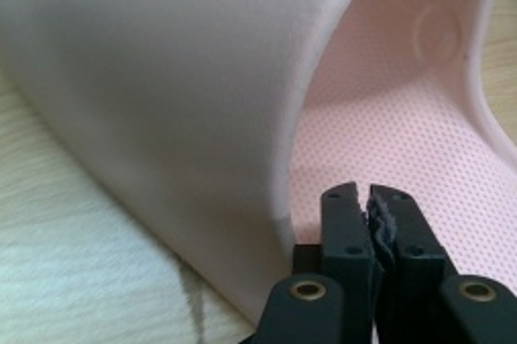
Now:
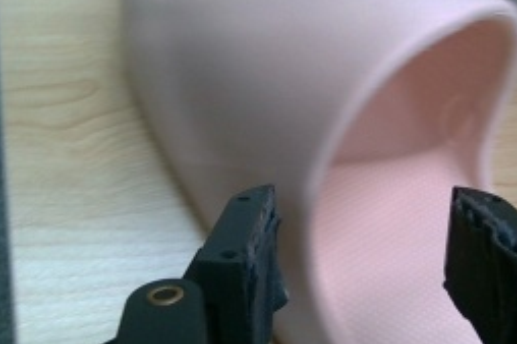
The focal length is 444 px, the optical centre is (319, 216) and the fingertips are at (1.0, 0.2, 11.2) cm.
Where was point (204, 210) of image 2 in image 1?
[140, 212]
